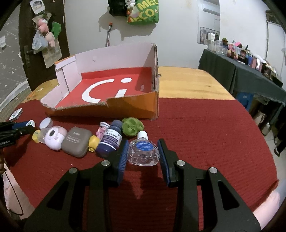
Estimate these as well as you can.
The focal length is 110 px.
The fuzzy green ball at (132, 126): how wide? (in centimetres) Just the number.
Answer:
3.3
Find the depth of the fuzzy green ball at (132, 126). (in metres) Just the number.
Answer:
0.153
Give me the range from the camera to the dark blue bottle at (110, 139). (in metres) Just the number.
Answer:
0.134
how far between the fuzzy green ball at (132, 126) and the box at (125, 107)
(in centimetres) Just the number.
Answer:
3.2
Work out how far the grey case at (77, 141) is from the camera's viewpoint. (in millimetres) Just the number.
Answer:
138
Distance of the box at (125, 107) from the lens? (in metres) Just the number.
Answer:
0.165
